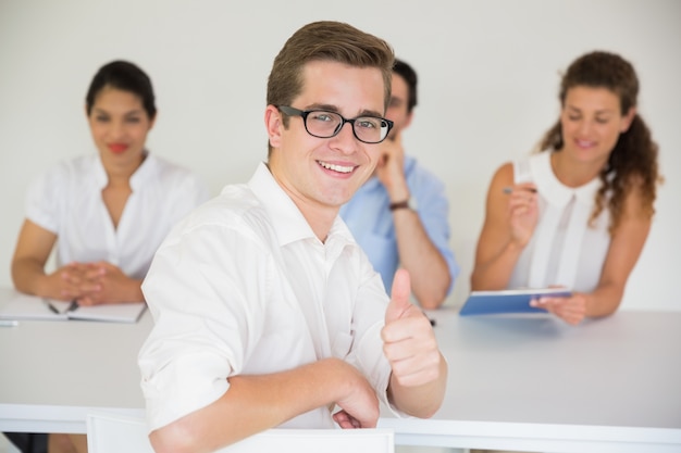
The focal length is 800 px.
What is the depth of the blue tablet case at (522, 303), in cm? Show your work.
Edges: (466, 299), (570, 295)
True size ≈ 28.3 cm
Size in the image = √((570 − 466)² + (299 − 295)²) = 104 px
Depth = focal length × true size / size in the image = 800 × 28.3 / 104 = 217.7 cm
